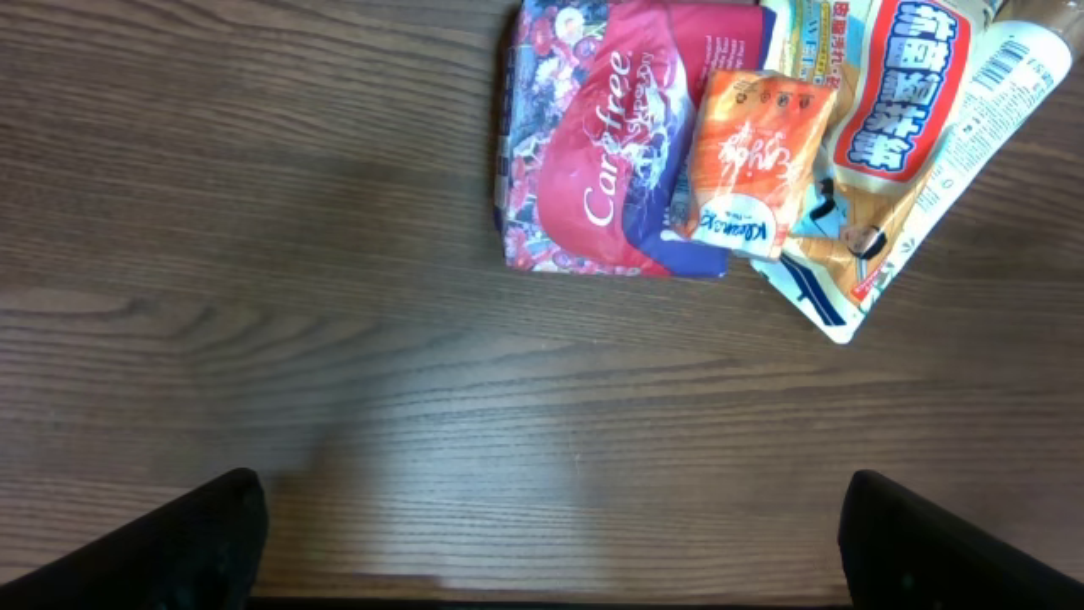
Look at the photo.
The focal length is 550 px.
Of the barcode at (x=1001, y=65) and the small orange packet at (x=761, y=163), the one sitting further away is the barcode.
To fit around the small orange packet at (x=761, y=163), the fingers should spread 5.1 centimeters.
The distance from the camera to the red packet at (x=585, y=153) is 25.3 centimeters.
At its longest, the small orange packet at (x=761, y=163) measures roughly 7.4 centimeters.
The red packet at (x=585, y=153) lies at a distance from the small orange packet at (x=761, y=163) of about 7.7 centimeters.
